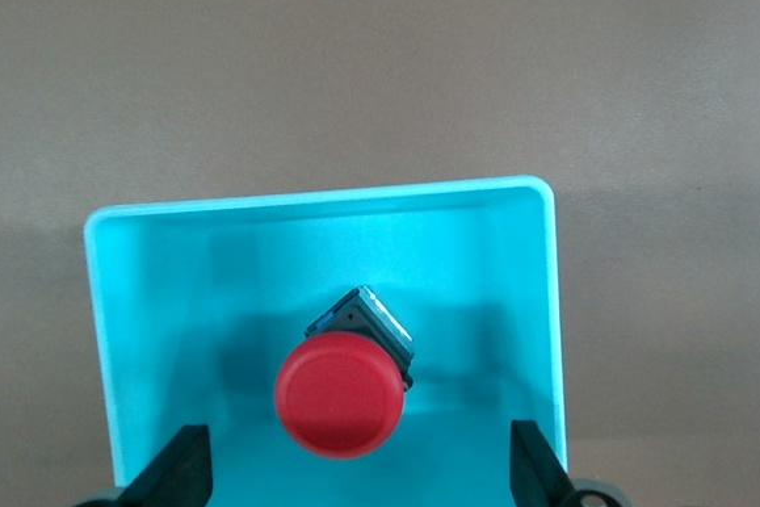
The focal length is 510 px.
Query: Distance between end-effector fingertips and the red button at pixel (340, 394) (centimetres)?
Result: 2.3 cm
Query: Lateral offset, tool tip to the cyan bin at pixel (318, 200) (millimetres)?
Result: left by 14 mm
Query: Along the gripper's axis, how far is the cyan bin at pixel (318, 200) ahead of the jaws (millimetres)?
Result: 5 mm
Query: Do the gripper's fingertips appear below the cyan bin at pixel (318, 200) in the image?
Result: yes
